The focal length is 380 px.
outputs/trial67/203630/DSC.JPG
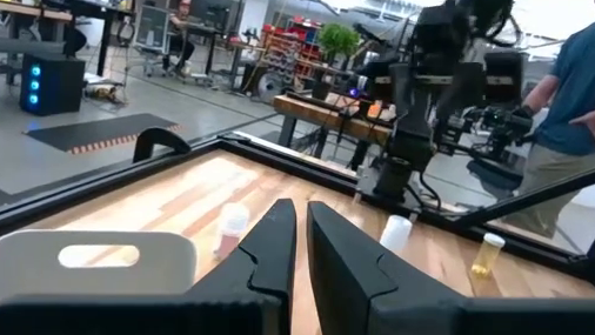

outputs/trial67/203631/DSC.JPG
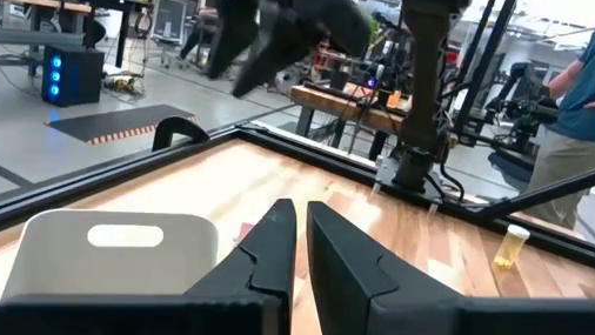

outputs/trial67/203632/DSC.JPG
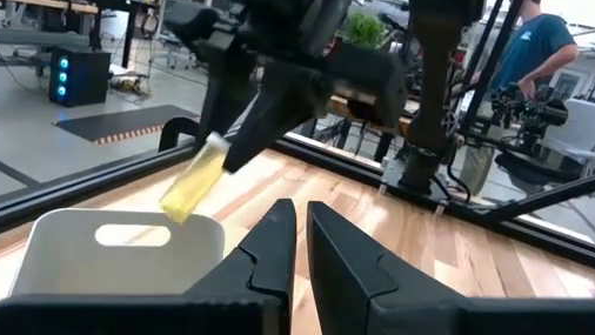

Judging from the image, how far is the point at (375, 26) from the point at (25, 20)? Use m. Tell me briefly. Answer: They're about 3.30 m apart.
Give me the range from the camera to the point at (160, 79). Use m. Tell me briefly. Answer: 4.85 m from the camera.
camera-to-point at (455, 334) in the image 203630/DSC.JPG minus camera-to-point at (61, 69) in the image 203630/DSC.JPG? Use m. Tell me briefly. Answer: I'd say -3.13 m.
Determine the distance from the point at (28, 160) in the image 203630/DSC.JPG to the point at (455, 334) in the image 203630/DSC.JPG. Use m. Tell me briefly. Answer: It comes to 2.92 m.
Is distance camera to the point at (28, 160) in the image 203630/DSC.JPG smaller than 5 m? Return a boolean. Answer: True
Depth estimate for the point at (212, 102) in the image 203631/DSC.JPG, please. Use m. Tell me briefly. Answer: Roughly 4.59 m.
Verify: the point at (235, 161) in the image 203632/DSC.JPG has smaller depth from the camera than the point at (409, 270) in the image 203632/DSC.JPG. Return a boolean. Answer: False
